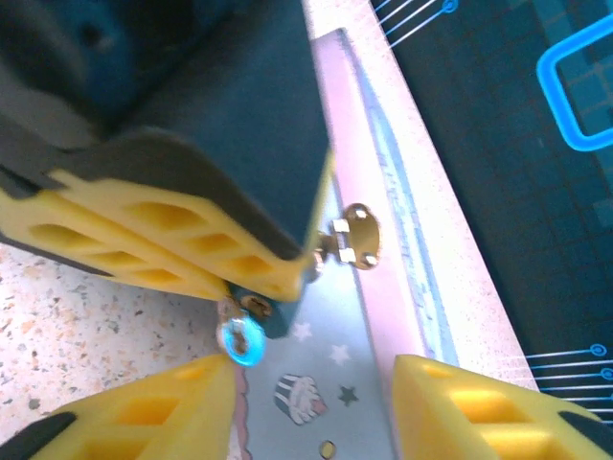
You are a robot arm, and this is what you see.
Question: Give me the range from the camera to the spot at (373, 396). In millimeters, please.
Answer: It's 117 millimeters away.

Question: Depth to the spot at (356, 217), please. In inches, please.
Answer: I'd say 5.0 inches.

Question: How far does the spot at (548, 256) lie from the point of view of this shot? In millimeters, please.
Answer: The camera is 510 millimeters from the spot at (548, 256).

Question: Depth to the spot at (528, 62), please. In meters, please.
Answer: About 0.458 meters from the camera.

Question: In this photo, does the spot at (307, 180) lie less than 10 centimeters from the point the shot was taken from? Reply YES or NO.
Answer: YES

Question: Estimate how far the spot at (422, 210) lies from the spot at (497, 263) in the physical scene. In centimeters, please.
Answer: Approximately 20.1 centimeters.

